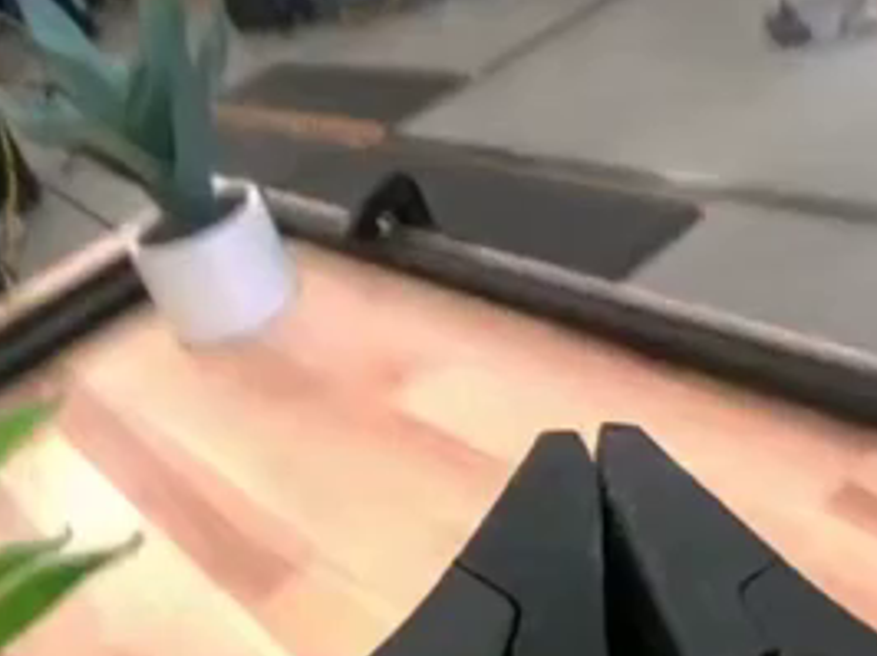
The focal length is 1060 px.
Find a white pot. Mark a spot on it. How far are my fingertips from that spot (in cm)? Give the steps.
Where the fingertips would meet: at (570, 472), depth ≈ 10.9 cm
White pot: at (215, 275), depth ≈ 70.3 cm
Ahead = object depth - fingertip depth = 70.3 - 10.9 = 59.4 cm
Right of the fingertips ≈ -17.7 cm
Down from the fingertips ≈ -2.9 cm
Distance = √(ahead² + right² + down²) = √(59.4² + (-17.7)² + (-2.9)²) = 62.0 cm
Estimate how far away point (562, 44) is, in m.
4.10
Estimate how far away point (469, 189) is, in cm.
319.5
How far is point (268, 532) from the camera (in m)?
0.53
